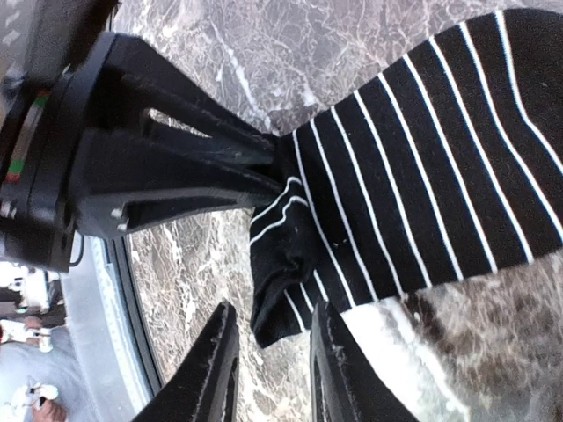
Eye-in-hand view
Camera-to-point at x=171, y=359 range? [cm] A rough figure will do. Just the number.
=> 22
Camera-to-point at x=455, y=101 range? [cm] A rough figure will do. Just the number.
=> 8
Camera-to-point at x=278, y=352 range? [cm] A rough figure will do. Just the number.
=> 14
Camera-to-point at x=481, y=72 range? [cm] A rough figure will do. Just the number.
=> 7
